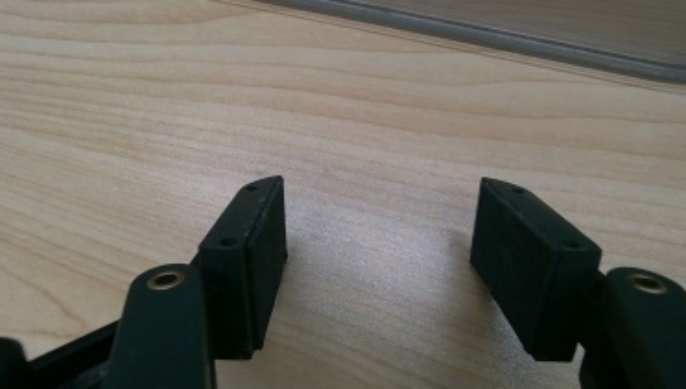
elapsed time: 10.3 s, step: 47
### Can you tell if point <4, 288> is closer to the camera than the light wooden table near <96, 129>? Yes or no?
yes

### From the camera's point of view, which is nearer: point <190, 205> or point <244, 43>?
point <190, 205>

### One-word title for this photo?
Gripper

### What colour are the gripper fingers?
The gripper fingers are black.

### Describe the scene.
Two gripper fingers reach in from the bottom of the view, open with a gap between them. Below them is a surface with a wood-grain pattern, and nothing is being held. A strip or edge runs across the top right.

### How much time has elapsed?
10.3 s

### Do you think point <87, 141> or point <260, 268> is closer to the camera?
point <260, 268>

